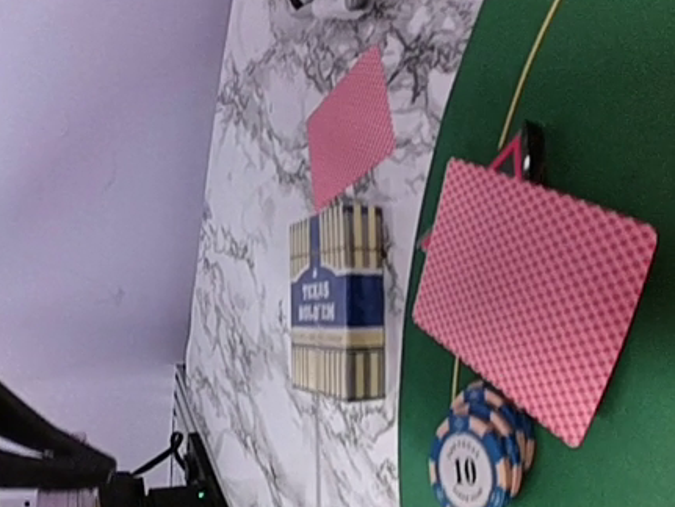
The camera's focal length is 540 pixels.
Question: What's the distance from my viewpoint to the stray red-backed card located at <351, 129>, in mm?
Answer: About 281 millimeters.

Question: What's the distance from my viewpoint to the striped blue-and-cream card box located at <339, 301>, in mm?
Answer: About 246 millimeters.

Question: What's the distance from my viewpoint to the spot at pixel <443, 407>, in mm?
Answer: About 202 millimeters.

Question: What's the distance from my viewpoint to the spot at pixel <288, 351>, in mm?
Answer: About 346 millimeters.

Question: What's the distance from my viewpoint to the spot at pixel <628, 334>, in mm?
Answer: About 128 millimeters.

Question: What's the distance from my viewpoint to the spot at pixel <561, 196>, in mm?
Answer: About 145 millimeters.

